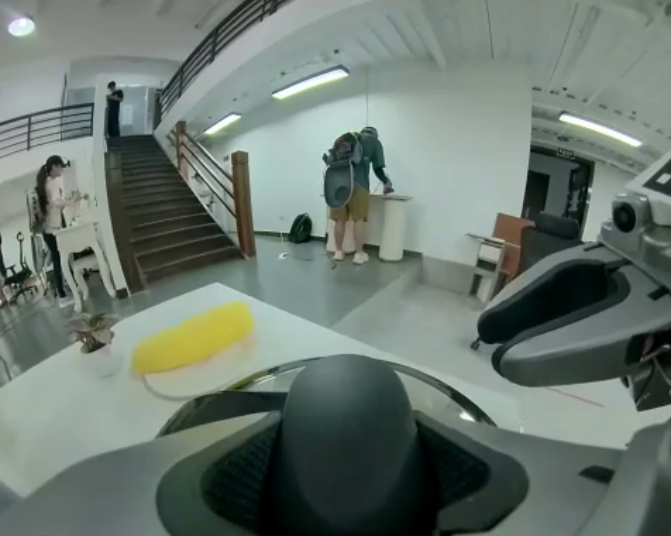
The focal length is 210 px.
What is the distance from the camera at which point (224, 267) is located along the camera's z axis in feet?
7.483

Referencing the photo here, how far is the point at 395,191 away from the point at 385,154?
1.647 ft

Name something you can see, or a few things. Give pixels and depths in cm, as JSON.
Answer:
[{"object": "black knob", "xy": [348, 429], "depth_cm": 7.5}]

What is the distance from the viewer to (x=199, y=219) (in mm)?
2753

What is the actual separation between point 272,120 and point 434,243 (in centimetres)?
347.9

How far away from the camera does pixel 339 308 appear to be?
4.589 feet

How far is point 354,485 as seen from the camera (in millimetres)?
55

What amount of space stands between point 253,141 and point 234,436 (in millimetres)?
4915

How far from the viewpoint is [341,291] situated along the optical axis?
1.668 m

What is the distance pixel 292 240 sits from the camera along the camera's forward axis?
3.566 m

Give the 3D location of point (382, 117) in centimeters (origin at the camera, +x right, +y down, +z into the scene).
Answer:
(58.3, -197.7, 254.7)

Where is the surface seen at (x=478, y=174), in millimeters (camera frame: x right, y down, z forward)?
(1571, -1113, 2089)

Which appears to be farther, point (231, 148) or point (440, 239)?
point (231, 148)

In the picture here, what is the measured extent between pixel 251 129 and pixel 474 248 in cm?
443.3

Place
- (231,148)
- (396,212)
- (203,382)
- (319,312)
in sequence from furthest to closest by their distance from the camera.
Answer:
(231,148), (396,212), (319,312), (203,382)

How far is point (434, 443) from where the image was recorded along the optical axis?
69 mm

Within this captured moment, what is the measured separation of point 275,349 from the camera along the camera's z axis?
0.260 m

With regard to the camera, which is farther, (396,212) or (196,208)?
(196,208)
